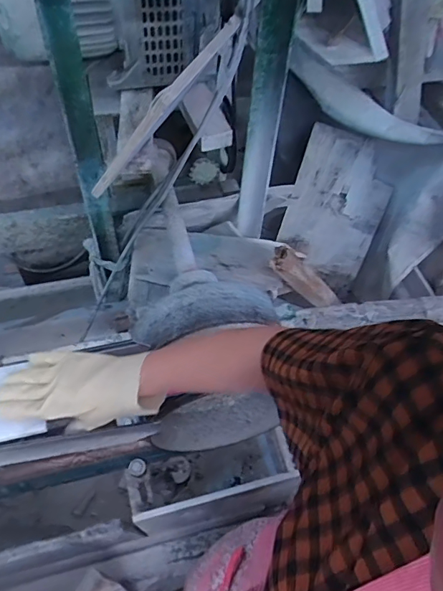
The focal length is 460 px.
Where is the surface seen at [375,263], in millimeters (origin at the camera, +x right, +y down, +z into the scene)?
(517, -107, 1541)

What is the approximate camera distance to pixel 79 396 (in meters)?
0.541

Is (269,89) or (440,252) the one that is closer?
(269,89)

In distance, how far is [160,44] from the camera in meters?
0.967

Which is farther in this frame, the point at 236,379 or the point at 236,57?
the point at 236,57

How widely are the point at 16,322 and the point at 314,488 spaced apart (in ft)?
4.606

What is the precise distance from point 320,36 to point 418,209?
0.650m

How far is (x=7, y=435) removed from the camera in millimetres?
569

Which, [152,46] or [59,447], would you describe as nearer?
[59,447]

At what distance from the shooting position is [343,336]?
13.56 inches

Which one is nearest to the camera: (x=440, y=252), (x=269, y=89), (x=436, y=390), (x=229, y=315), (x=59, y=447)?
(x=436, y=390)

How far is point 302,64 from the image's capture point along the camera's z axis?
1.324 metres

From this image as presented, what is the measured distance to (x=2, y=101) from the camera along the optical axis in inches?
45.24

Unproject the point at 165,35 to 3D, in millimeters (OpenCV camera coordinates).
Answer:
(-117, -541, 953)

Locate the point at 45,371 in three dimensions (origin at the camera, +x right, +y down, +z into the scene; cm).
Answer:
(-22.4, 9.7, 58.3)

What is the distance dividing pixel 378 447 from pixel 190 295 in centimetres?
50.1

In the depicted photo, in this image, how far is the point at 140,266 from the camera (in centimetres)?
108.5

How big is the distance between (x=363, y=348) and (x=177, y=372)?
0.268 meters

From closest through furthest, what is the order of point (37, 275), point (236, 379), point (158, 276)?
point (236, 379)
point (158, 276)
point (37, 275)

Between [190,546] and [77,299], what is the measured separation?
2.631 feet

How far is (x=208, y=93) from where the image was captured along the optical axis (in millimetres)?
1104

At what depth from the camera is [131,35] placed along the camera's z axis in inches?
37.38

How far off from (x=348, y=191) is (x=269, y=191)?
46.3cm
